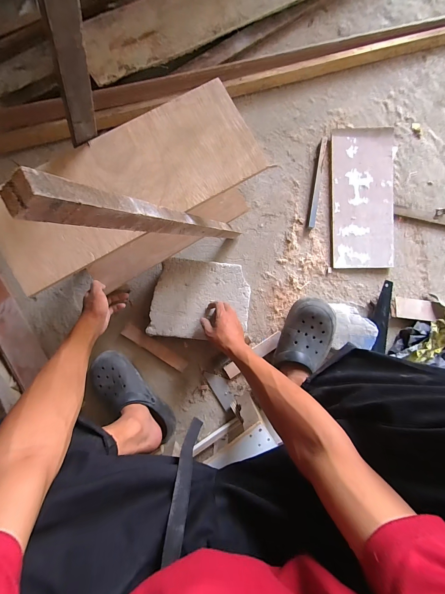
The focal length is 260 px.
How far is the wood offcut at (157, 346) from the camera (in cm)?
69.6
